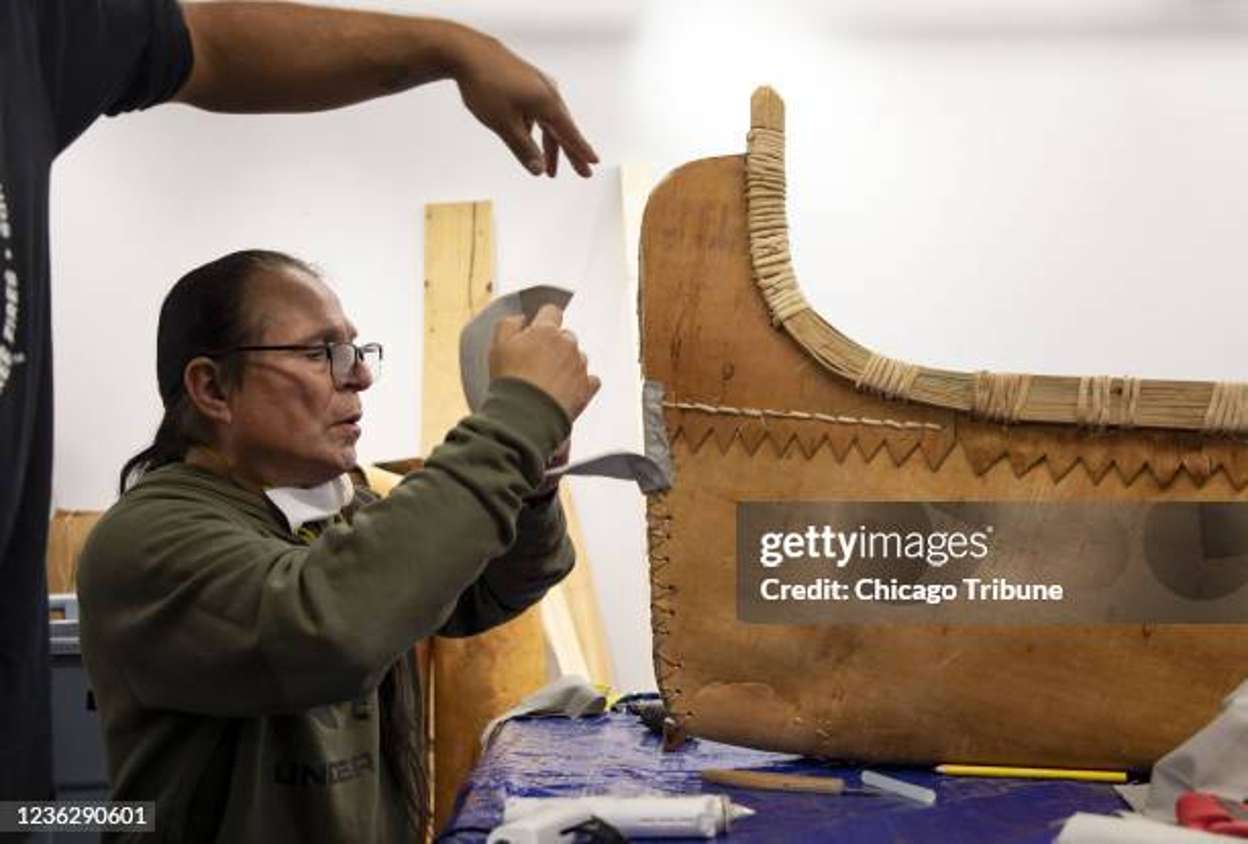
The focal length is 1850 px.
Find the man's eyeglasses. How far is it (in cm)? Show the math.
Location: (333, 355)
Edge pixels: (209, 355), (380, 361)
Apparent size = sqrt((380 - 209)^2 + (361 - 355)^2) = 171 px
Actual size: about 17.7 cm
Depth = focal length * actual size / apparent size = 1850 * 17.7 / 171 = 191.5 cm
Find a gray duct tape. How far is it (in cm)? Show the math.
Location: (590, 465)
Edge pixels: (474, 317), (669, 484)
Apparent size = sqrt((669 - 474)^2 + (484 - 317)^2) = 257 px
Actual size: about 26.6 cm
Depth = focal length * actual size / apparent size = 1850 * 26.6 / 257 = 191.5 cm
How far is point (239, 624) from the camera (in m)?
1.618
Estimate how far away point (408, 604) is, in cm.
160.6
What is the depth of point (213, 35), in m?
1.699
